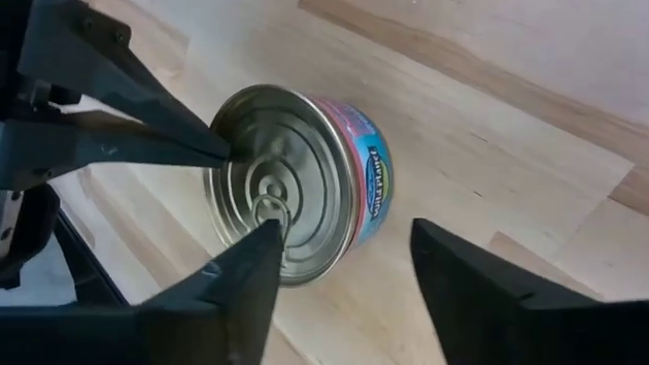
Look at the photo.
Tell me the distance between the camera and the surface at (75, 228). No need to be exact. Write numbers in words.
thirty-nine centimetres
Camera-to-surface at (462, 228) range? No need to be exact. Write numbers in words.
fourteen centimetres
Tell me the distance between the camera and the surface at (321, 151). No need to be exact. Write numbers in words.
thirteen centimetres
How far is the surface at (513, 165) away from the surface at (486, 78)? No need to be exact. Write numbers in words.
three centimetres
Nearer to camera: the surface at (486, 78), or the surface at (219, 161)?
the surface at (486, 78)
